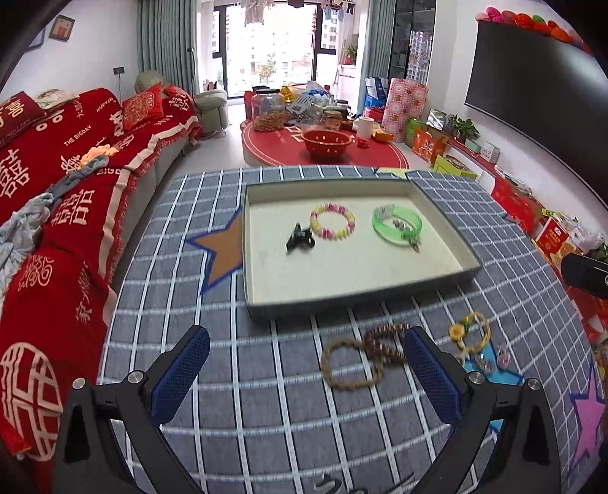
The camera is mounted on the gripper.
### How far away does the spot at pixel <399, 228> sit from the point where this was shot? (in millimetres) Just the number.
321

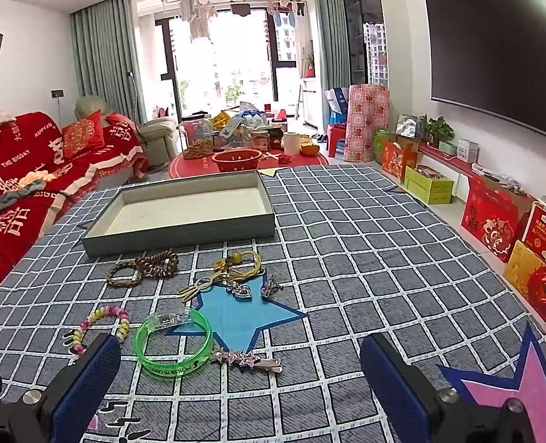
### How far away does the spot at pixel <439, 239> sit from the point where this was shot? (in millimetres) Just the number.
381

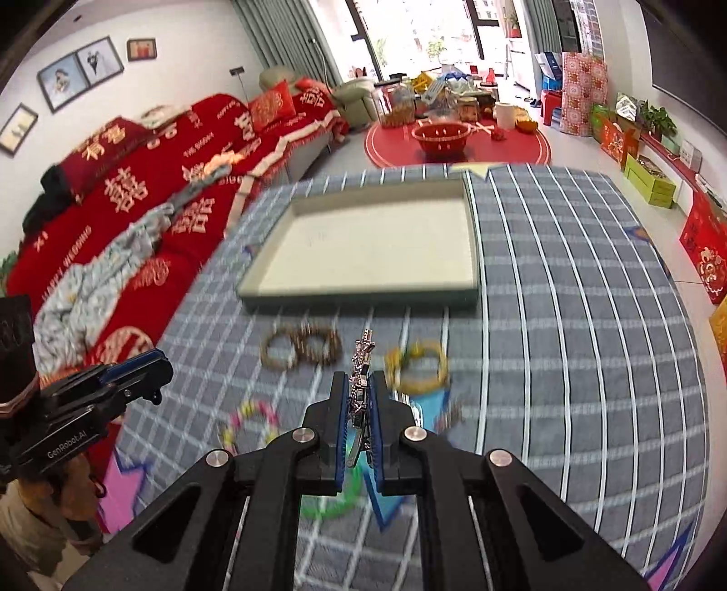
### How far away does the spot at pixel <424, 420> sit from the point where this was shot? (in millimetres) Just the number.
213

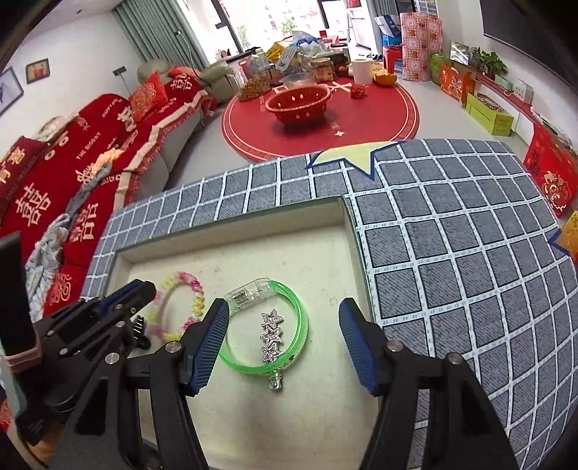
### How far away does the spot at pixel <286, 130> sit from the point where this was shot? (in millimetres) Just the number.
539

